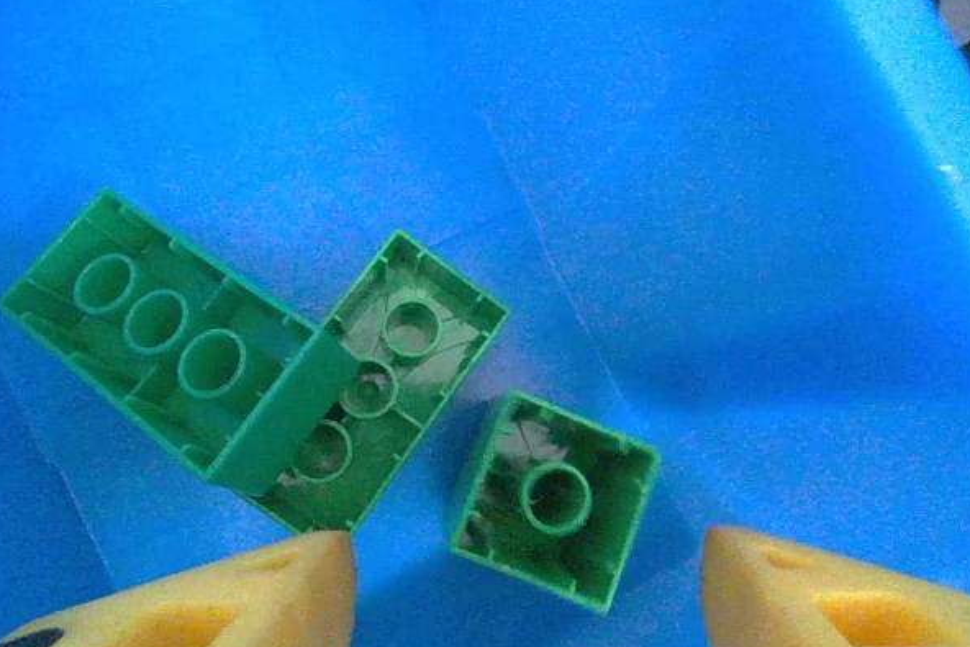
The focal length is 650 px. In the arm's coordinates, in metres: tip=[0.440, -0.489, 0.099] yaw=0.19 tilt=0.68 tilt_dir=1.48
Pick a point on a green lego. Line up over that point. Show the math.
Green lego: at (230, 379)
Spot straight below the gripper: (484, 535)
Error right in the picture ≈ -0.049 m
Error up in the picture ≈ 0.030 m
Picture right, in the arm's axes = (cos(yaw), sin(yaw)) = (cos(0.19), sin(0.19)) = (0.982, 0.189)
Picture up, in the arm's axes = (-sin(yaw), cos(yaw)) = (-0.189, 0.982)
Move = error right * picture right + error up * picture up = -0.049 * (0.982, 0.189) + 0.030 * (-0.189, 0.982) = (-0.054, 0.020) m
Target = tip + move = (0.440, -0.489) + (-0.054, 0.020) = (0.386, -0.469) m
Length of the move = sqrt((-0.054)^2 + 0.020^2) = 0.058 m
Lined up before the move (within 0.02 m)? 0.058 >= 0.02, so no
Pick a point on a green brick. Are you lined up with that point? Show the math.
Green brick: at (415, 321)
Spot straight below the gripper: (484, 535)
Error right in the picture ≈ -0.014 m
Error up in the picture ≈ 0.044 m
Picture right, in the arm's axes = (cos(yaw), sin(yaw)) = (cos(0.19), sin(0.19)) = (0.982, 0.189)
Picture up, in the arm's axes = (-sin(yaw), cos(yaw)) = (-0.189, 0.982)
Move = error right * picture right + error up * picture up = -0.014 * (0.982, 0.189) + 0.044 * (-0.189, 0.982) = (-0.022, 0.041) m
Target = tip + move = (0.440, -0.489) + (-0.022, 0.041) = (0.418, -0.448) m
Length of the move = sqrt((-0.022)^2 + 0.041^2) = 0.047 m
Lined up (within 0.02 m)? 0.047 >= 0.02, so no
